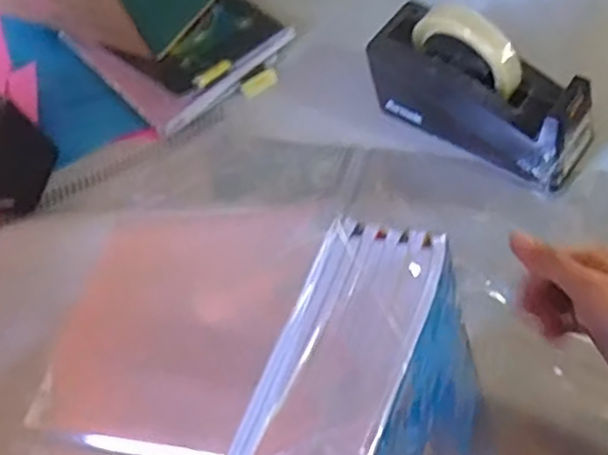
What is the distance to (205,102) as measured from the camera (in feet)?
2.345

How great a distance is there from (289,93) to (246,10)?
118mm

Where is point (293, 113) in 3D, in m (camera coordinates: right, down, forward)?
(-0.007, -0.117, 0.709)

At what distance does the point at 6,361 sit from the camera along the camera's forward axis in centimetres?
63.8

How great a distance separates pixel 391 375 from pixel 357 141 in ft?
1.365

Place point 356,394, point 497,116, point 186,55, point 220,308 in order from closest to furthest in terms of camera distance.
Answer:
point 356,394
point 497,116
point 220,308
point 186,55

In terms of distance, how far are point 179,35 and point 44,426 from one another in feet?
1.310

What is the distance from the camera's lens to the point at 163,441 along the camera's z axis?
1.827ft

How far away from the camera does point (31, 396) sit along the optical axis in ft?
2.012

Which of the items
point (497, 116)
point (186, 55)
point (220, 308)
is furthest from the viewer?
point (186, 55)

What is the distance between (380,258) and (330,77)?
43.1 cm

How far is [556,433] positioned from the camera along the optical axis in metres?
0.472

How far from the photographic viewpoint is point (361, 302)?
303mm

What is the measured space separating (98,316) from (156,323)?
0.173ft

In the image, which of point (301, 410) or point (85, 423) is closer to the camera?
point (301, 410)

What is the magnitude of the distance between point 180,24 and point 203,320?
0.324m

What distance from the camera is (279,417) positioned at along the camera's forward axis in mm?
290

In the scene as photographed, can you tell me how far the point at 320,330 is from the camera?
30.4cm

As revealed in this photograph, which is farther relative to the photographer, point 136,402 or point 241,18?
point 241,18

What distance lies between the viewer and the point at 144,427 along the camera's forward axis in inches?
22.47

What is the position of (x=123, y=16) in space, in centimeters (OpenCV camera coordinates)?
(-17.1, -20.9, 71.5)

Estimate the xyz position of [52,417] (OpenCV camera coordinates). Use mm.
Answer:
(-193, 151, 599)

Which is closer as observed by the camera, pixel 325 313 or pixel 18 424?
pixel 325 313
